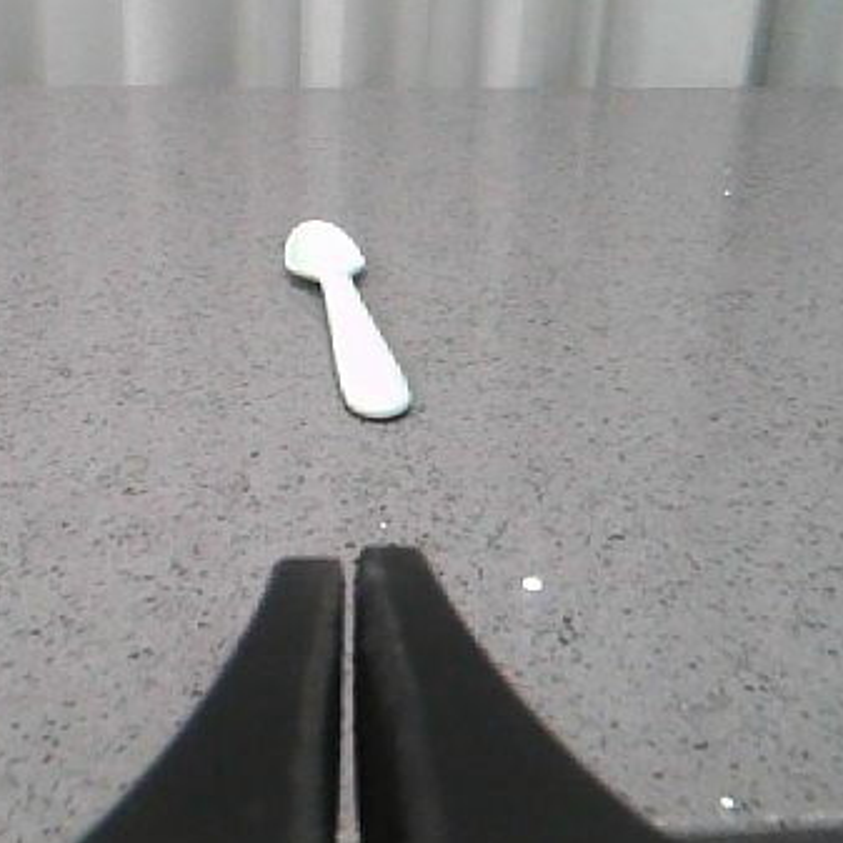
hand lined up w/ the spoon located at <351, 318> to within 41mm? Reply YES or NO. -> NO
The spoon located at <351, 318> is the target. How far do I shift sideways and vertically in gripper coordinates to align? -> right: 0.009m; down: 0.094m
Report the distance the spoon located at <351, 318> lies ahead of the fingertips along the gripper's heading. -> about 0.322m
